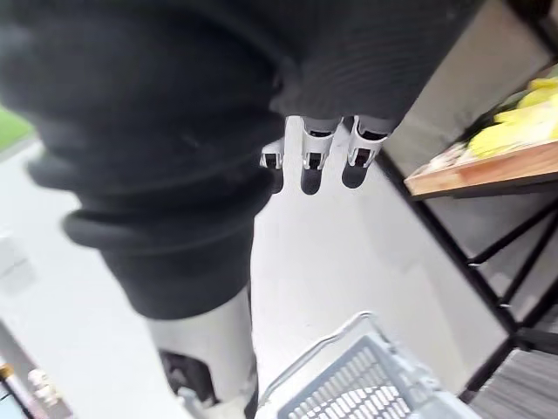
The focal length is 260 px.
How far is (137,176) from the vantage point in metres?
0.056

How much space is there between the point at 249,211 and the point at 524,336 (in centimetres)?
92.1

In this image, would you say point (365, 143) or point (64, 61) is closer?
point (64, 61)

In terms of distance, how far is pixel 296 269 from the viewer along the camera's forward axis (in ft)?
2.212

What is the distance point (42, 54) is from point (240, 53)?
3.3 cm

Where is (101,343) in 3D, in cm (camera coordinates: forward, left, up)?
(58.4, 37.9, -27.5)

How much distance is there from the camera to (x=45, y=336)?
1.897 feet

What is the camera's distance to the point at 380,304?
2.204ft

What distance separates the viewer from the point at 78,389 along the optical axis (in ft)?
1.854

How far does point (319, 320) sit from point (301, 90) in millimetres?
665

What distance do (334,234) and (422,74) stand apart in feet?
2.107

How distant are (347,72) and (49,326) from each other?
0.780 m

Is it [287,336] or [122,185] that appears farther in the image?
[287,336]

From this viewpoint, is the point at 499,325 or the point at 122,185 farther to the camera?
the point at 499,325

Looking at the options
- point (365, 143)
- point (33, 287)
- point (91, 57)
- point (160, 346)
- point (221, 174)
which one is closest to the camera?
point (91, 57)

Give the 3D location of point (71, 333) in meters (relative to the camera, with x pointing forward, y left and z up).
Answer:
(0.583, 0.445, -0.254)

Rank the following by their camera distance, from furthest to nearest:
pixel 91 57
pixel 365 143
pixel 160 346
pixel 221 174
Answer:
pixel 365 143
pixel 160 346
pixel 221 174
pixel 91 57

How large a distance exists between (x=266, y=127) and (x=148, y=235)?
0.039 metres

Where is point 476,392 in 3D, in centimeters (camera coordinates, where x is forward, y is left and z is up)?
(63.7, -50.2, -42.3)

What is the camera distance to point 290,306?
660mm

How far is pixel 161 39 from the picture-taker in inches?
1.70

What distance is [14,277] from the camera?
59.2 cm

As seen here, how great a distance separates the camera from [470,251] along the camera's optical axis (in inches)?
27.94
